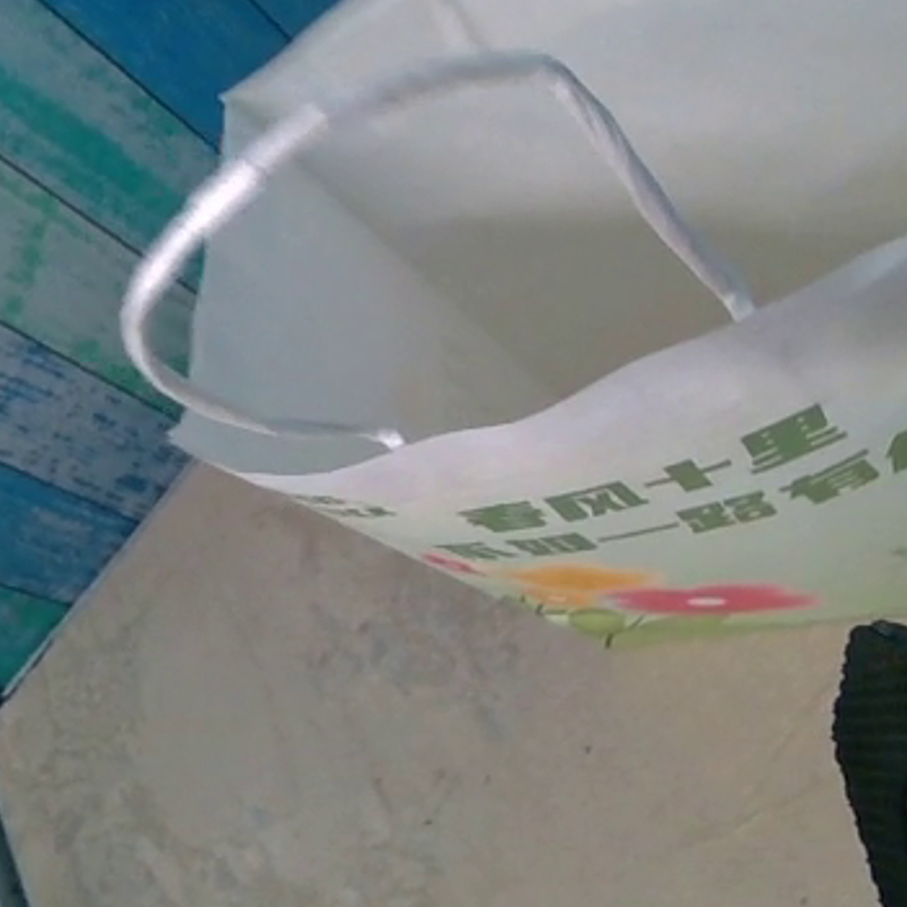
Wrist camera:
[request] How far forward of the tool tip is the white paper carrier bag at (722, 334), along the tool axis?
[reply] About 9.0 centimeters.
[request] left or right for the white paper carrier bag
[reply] Hmm, right.
